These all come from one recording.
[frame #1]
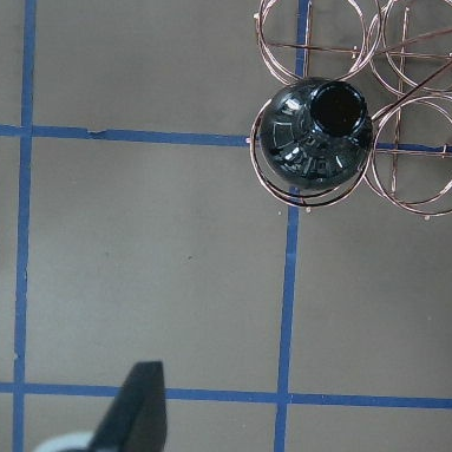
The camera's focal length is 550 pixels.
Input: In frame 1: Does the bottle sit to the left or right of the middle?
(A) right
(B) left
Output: (A) right
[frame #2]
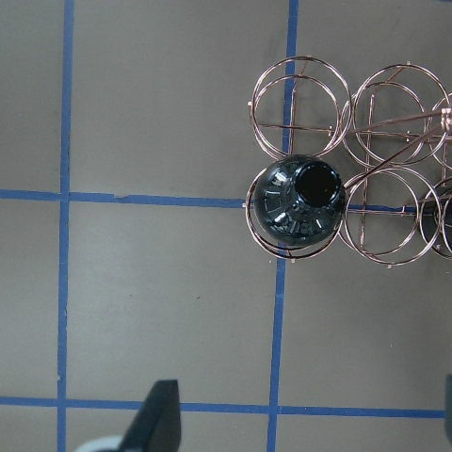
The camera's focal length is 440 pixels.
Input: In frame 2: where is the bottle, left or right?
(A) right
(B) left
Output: (A) right
